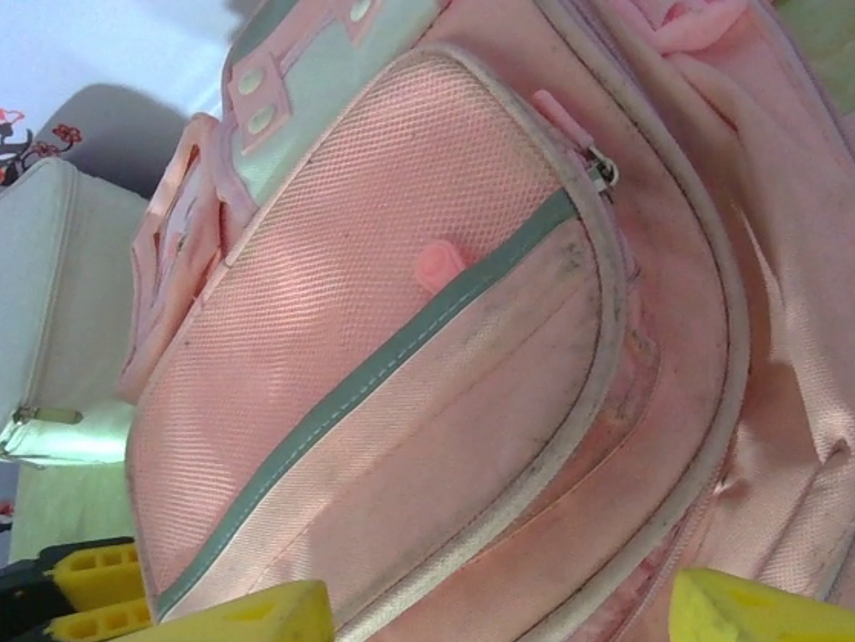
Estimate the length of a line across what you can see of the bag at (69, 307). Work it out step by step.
True size ≈ 22.7 cm
Opposite edges: (69, 164), (69, 463)
Size in pixels = 463 − 164 = 299 px
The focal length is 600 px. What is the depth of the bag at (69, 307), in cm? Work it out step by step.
Depth = focal length × true size ÷ size in pixels = 600 × 22.7 ÷ 299 = 45.6 cm
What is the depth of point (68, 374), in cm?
42.2
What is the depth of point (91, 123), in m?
0.49
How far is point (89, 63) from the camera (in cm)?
43.8
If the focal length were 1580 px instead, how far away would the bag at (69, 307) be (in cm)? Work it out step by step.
Depth = focal length × true size ÷ size in pixels = 1580 × 22.7 ÷ 299 = 120.0 cm
